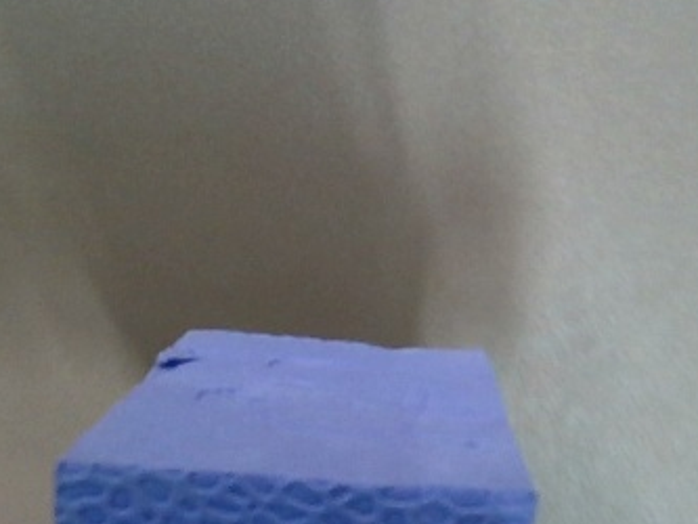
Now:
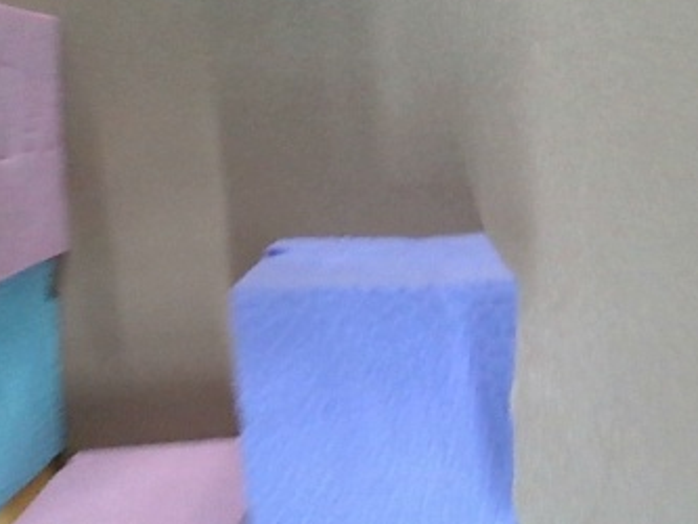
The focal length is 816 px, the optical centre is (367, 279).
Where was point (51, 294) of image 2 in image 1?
out of view
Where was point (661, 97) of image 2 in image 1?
[600, 451]
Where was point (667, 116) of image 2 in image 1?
[610, 468]
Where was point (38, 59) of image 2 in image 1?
out of view
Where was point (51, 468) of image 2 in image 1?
out of view
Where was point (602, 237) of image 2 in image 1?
out of view
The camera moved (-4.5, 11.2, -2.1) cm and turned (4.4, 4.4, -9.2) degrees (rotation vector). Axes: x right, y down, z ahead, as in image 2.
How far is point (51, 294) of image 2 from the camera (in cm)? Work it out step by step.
Same point in image 1: out of view, so can't triangulate
Depth by eye ~ 22.8 cm
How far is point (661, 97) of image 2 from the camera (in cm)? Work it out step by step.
Same point in image 1: (600, 451)
Lens distortion: small
Corrected for the turn = (600, 451) rotated by (-4.4, -4.4, 9.2) degrees = (503, 544)
Disparity in y = 544 - 97 = 447 px
Pixels from centre = 544 - 279 = 265 px
Depth = (focal length * move down - pixels from centre * move ahead) / disparity = (816 * 11.2 - 265 * (-2.1)) / 447 = (9139.2 - (-556.5)) / 447 = 9695.7 / 447 = 21.7 cm
